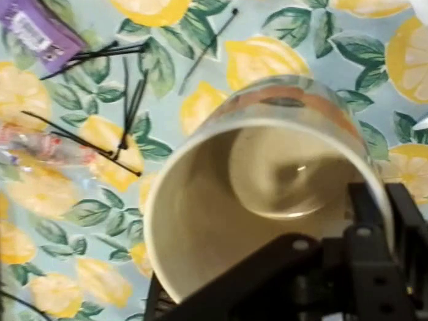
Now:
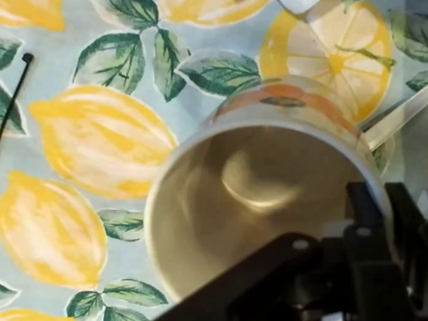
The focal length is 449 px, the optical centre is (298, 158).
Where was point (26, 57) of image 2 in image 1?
[234, 10]
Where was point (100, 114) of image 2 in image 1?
[270, 57]
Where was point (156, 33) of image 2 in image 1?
[323, 13]
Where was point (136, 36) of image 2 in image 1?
[309, 12]
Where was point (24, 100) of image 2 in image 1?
[224, 37]
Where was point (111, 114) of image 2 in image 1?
[277, 58]
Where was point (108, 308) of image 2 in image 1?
hidden
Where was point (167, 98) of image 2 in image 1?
[317, 56]
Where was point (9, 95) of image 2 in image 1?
[215, 32]
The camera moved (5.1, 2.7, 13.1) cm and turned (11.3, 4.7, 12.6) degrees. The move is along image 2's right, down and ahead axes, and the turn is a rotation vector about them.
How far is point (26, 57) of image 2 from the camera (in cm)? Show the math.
Same point in image 1: (234, 10)
Lens distortion: small
Without the rotation = (234, 10) rotated by (-11.3, -4.7, -12.6) degrees = (179, 122)
Shift in x = 179 - 26 = 153 px
Pixels from centre = 179 - 298 = -119 px
Depth = (focal length · move right - pixels from centre · move ahead) / shift = (449 · 5.1 - (-119) · 13.1) / 153 = (2289.9 - (-1558.9)) / 153 = 3848.8 / 153 = 25.2 cm
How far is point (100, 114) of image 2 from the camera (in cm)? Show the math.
Same point in image 1: (270, 57)
Lens distortion: small
Without the rotation = (270, 57) rotated by (-11.3, -4.7, -12.6) degrees = (222, 158)
Shift in x = 222 - 100 = 122 px
Pixels from centre = 222 - 298 = -76 px
Depth = (focal length · move right - pixels from centre · move ahead) / shift = (449 · 5.1 - (-76) · 13.1) / 122 = (2289.9 - (-995.6)) / 122 = 3285.5 / 122 = 26.9 cm
